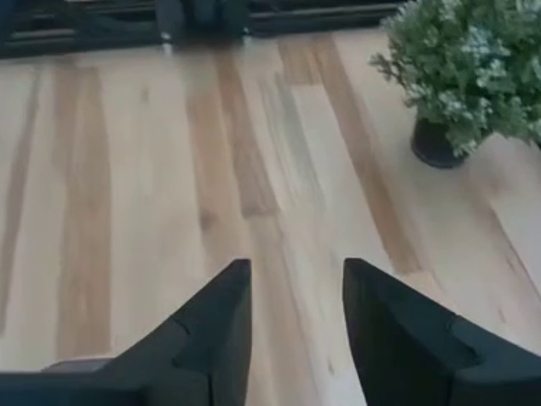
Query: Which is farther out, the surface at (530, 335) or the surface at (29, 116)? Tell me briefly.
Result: The surface at (29, 116) is the farther one.
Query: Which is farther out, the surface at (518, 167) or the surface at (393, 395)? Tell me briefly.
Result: The surface at (518, 167) is the farther one.
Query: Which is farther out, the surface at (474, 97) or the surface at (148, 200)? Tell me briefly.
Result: The surface at (148, 200) is the farther one.
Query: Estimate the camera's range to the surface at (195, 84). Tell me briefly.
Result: Somewhere near 57.5 centimetres.
